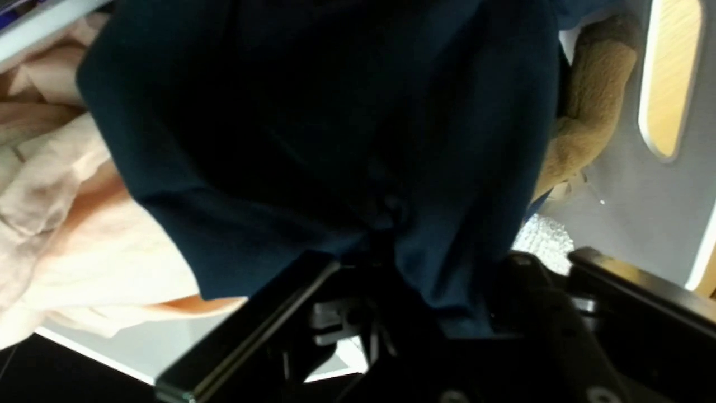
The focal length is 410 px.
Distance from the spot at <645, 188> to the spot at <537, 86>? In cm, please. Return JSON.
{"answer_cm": 16.9}
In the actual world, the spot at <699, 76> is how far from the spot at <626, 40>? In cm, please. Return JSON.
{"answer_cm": 3.4}
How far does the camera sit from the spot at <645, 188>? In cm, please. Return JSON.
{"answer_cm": 24.6}
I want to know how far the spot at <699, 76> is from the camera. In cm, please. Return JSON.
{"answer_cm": 17.3}
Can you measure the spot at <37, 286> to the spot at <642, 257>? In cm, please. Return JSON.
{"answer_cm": 32.5}
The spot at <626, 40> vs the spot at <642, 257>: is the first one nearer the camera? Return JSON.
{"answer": true}
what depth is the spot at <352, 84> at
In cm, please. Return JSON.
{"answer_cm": 13.5}
